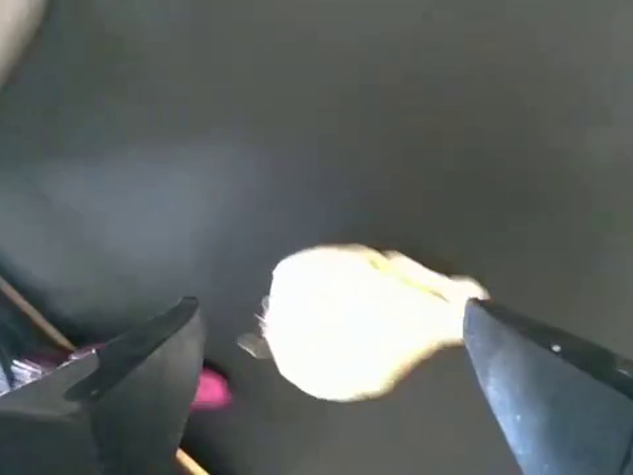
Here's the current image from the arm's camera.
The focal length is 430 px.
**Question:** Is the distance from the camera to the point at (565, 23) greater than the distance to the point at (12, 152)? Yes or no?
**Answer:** no

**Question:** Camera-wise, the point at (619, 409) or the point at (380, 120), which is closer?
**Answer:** the point at (619, 409)

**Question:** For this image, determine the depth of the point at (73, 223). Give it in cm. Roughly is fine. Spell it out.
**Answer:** seventeen centimetres

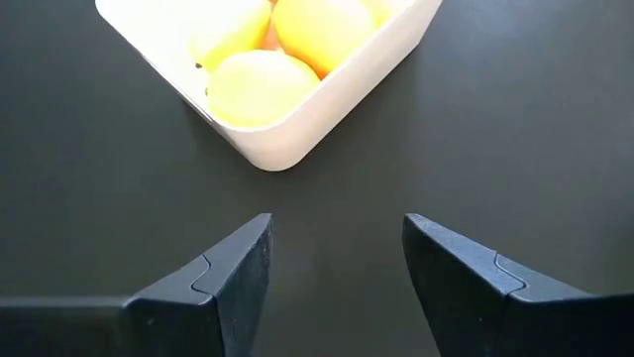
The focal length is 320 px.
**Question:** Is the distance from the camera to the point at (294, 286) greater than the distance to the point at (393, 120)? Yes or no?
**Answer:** no

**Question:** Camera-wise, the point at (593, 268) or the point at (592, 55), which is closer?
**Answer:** the point at (593, 268)

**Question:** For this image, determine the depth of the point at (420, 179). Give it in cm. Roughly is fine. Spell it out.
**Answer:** twenty-two centimetres

